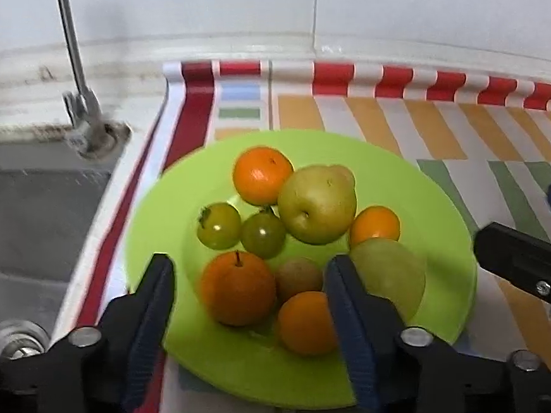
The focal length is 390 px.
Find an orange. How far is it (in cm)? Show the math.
Position in the image: (260, 170)
Edges: (245, 200), (274, 149)
Size in the image = sqrt((274 - 245)**2 + (200 - 149)**2) = 59 px
Actual size ~ 4.0 cm
Depth = focal length * actual size / size in the image = 390 * 4.0 / 59 = 26.4 cm
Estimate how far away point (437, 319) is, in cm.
18.6
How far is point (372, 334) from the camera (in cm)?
8.0
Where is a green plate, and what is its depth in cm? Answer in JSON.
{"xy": [246, 364], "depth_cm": 17.2}
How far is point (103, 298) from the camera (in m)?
0.217
